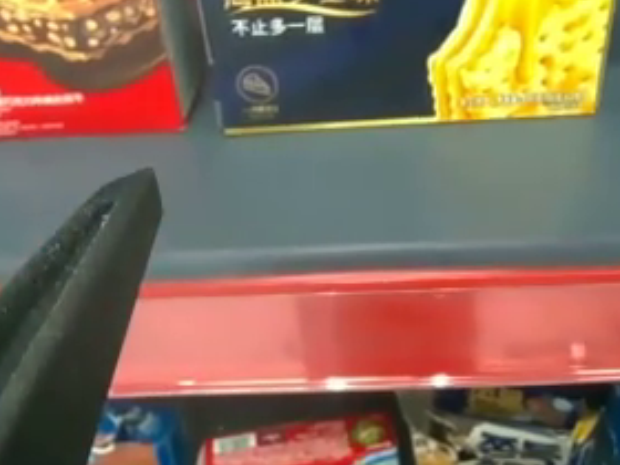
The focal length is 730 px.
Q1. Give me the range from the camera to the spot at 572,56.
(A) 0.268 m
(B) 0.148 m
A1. A

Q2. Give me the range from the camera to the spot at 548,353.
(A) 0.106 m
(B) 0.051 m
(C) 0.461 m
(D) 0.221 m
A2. D

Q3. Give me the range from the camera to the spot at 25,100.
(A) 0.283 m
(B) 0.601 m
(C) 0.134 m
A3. A

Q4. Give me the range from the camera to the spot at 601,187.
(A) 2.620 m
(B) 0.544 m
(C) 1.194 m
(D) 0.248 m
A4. D

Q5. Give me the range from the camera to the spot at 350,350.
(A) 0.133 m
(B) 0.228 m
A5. B

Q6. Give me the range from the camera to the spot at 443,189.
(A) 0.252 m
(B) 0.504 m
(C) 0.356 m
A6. A

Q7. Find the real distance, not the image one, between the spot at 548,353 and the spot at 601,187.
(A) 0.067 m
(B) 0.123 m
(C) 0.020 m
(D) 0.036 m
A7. A

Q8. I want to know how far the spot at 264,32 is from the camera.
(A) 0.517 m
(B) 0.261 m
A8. B

